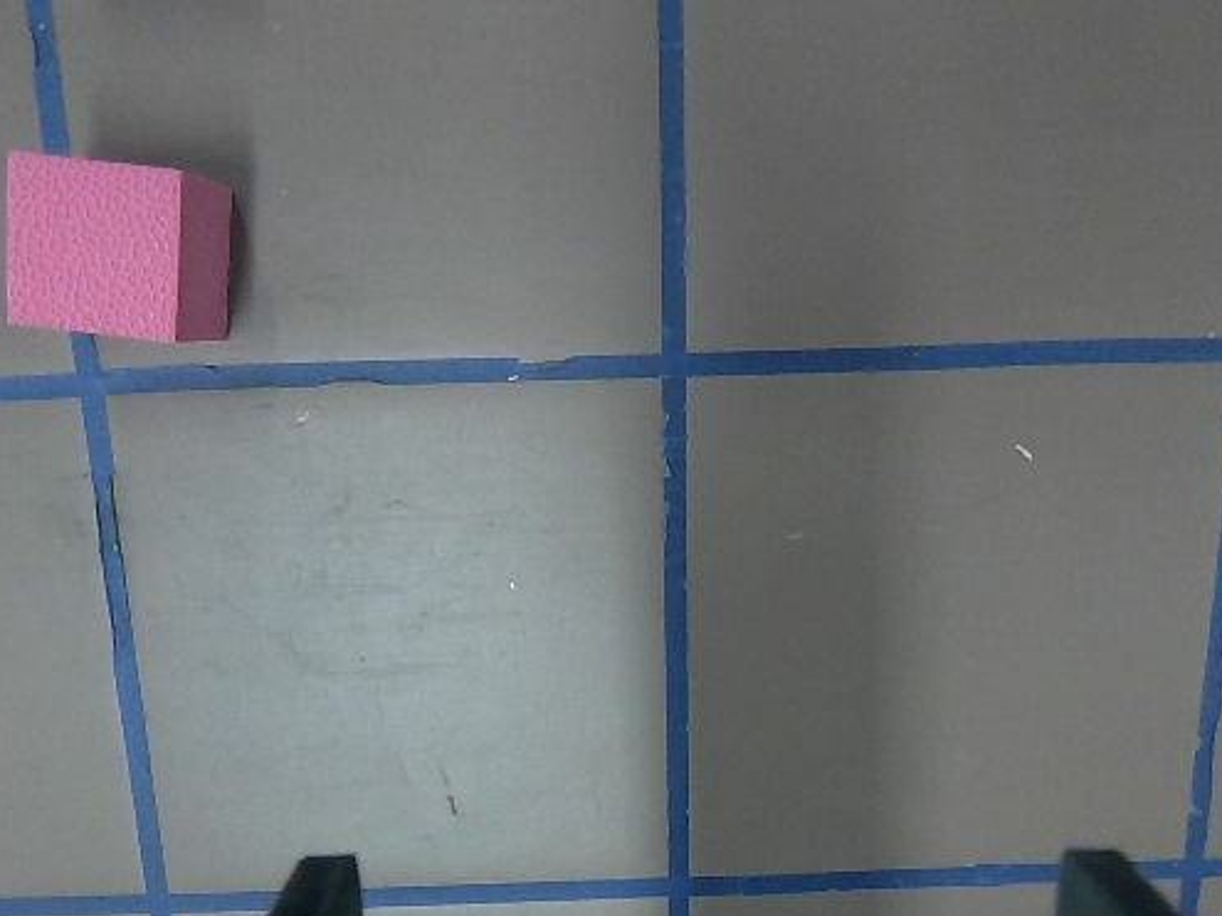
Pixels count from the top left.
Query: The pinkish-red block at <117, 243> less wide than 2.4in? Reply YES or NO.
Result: NO.
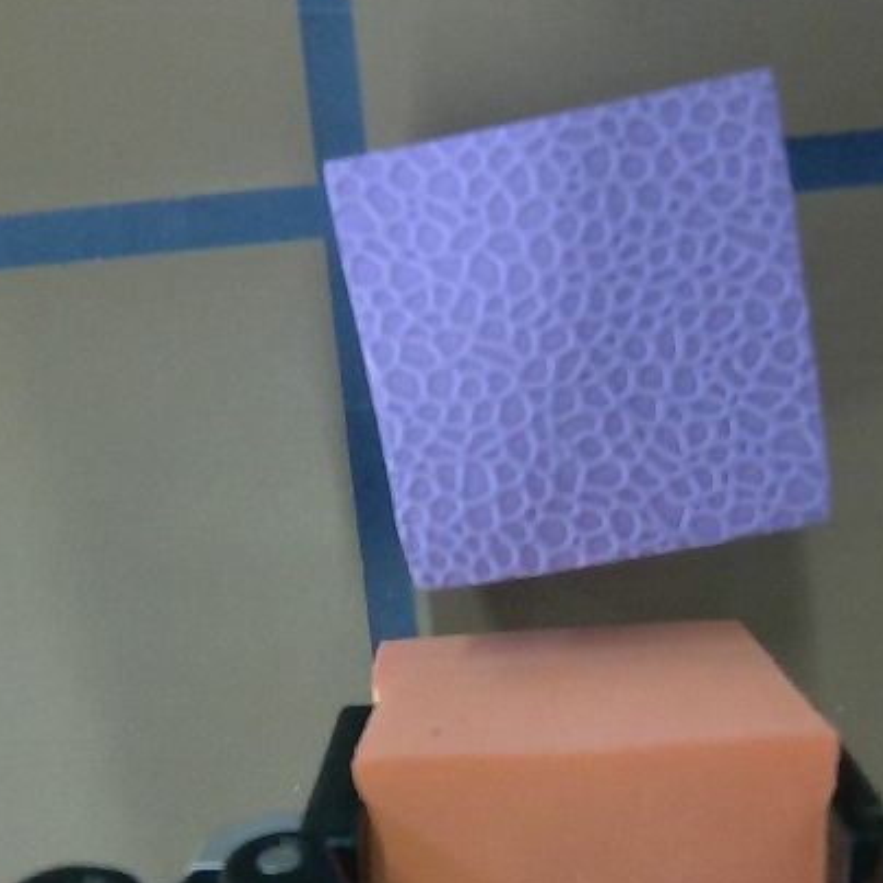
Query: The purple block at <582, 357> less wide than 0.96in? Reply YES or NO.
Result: NO.
